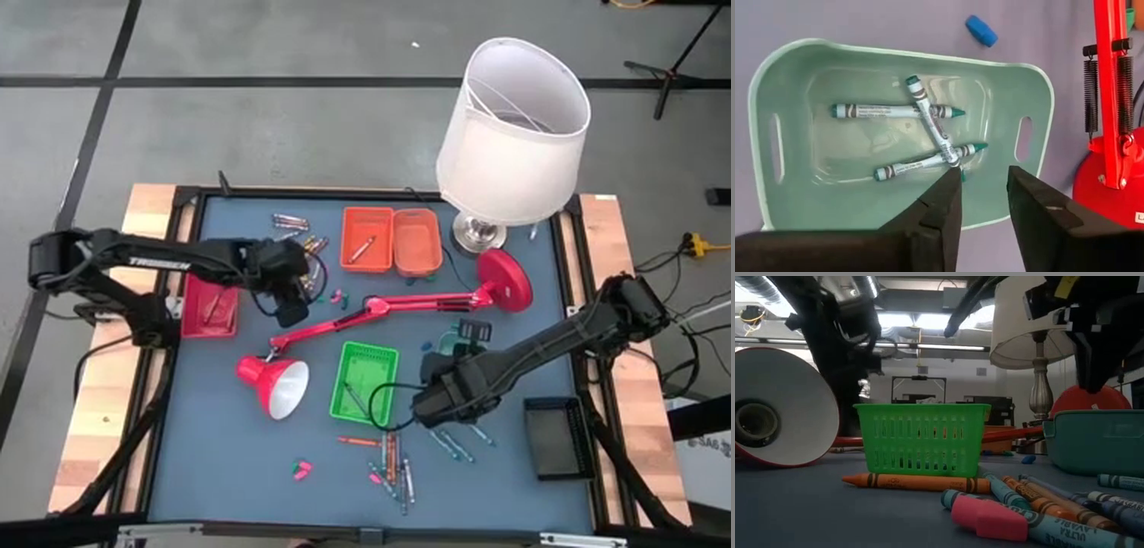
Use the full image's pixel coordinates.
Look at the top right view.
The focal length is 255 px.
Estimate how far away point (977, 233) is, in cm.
25.2
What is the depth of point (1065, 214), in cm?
6.6
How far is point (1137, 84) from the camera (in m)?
0.286
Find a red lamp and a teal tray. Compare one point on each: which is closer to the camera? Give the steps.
Red lamp: pixel (1117, 94), depth: about 18.4 cm
Teal tray: pixel (782, 102), depth: about 12.3 cm
Depths: 12.3 < 18.4
Closer to the camera: teal tray
